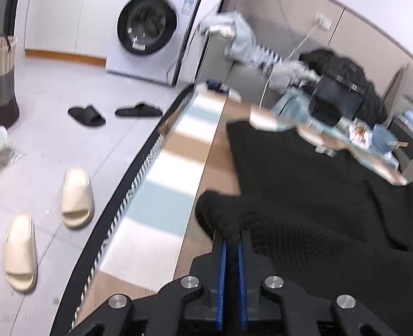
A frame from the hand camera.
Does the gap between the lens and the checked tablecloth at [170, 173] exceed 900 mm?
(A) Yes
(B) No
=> (B) No
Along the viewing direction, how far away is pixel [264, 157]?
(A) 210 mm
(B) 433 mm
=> (B) 433 mm
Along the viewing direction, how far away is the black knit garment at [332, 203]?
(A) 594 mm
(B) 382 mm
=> (B) 382 mm
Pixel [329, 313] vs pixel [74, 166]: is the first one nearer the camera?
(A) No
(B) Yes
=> (B) Yes
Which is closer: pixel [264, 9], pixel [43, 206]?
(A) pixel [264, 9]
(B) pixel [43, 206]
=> (B) pixel [43, 206]
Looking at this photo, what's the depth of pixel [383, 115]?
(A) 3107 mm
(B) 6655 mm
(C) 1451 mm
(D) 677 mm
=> (C) 1451 mm
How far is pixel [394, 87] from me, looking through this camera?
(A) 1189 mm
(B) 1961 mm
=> (B) 1961 mm
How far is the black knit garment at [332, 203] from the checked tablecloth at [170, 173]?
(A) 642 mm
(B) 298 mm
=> (B) 298 mm
